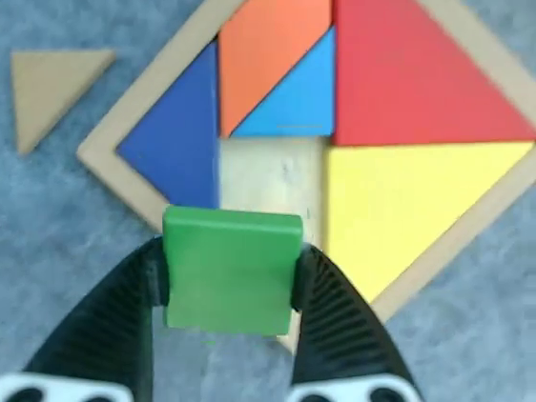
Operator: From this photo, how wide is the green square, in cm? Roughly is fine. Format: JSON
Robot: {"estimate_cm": 4}
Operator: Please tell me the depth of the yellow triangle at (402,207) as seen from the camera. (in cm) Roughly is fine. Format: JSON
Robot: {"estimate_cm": 15}
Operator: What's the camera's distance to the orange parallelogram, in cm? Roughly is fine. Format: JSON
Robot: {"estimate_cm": 14}
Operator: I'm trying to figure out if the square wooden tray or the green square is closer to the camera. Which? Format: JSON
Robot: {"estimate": "green square"}
